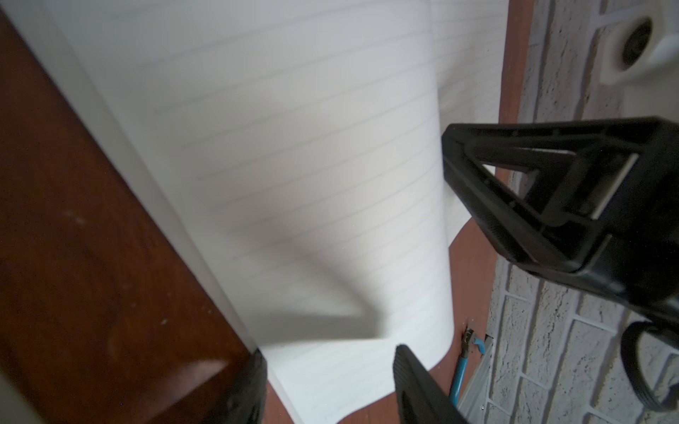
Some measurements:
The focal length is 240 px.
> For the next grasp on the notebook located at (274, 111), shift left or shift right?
Hmm, left.
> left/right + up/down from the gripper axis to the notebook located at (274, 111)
It's 1.6 cm left and 8.3 cm up in the gripper's frame.
